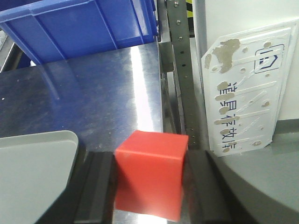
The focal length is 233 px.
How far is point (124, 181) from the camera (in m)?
0.115
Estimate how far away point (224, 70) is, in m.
0.812
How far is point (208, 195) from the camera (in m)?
0.085
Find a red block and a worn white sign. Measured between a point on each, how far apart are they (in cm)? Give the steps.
Red block: pixel (149, 175), depth ≈ 11.0 cm
Worn white sign: pixel (247, 89), depth ≈ 87.8 cm
Gap across the image ≈ 37.5 cm
Depth gap = 87.8 − 11.0 = 76.8 cm
Distance = √(gap across the image² + depth gap²) = √(37.5² + 76.8²) = 85.5 cm
